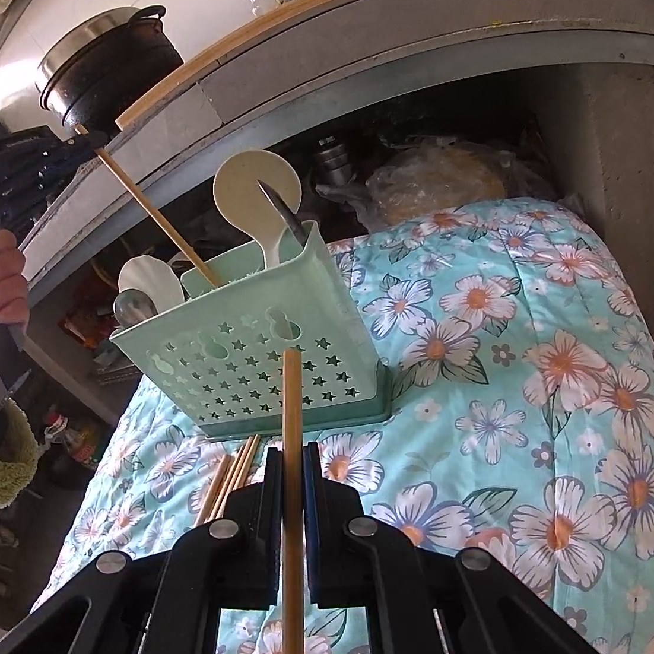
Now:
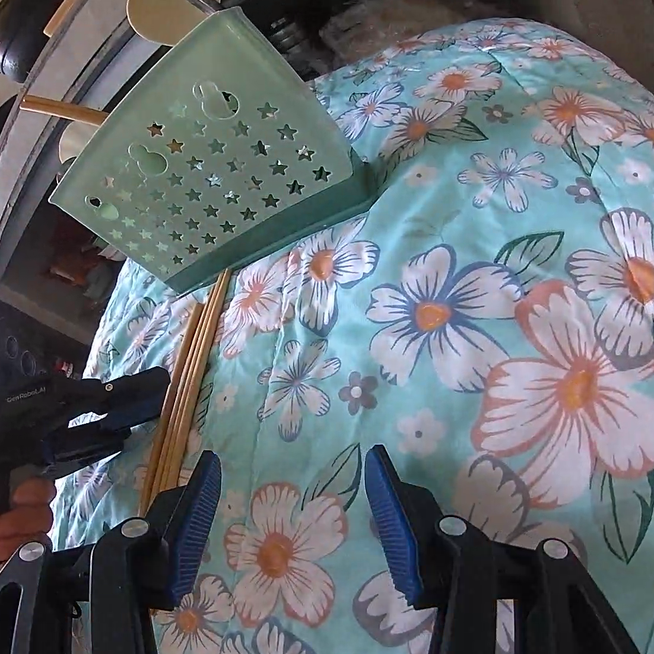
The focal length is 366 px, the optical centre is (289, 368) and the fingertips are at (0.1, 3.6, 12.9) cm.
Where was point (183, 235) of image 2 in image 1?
[226, 402]
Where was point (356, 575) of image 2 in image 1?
out of view
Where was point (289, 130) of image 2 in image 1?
[335, 360]
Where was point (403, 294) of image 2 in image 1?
[394, 514]
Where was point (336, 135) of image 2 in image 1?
[368, 357]
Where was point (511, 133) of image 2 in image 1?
[508, 380]
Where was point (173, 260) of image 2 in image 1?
[211, 414]
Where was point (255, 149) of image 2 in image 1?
[304, 365]
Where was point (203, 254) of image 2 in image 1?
[239, 419]
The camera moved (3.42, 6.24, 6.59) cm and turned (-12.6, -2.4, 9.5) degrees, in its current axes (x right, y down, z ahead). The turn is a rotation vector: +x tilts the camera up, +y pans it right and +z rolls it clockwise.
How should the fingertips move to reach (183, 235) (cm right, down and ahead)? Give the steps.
In image 1: (226, 402)
Lens distortion: too large to triangulate
Estimated depth: about 23.7 cm
Right of the camera: about -7.4 cm
Down from the camera: about -9.4 cm
Offset = (right, down, depth) - fingertips = (-7.4, -9.4, 23.7) - (0.1, 3.6, 12.9) = (-7.5, -13.0, 10.8) cm
Between the fingers? no
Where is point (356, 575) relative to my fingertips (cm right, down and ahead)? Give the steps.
In image 1: out of view, so can't triangulate
Estimated depth: about 11.9 cm
Right of the camera: about 2.5 cm
Down from the camera: about 7.7 cm
Offset = (right, down, depth) - fingertips = (2.5, 7.7, 11.9) - (0.1, 3.6, 12.9) = (2.4, 4.1, -1.0) cm
Between the fingers? no
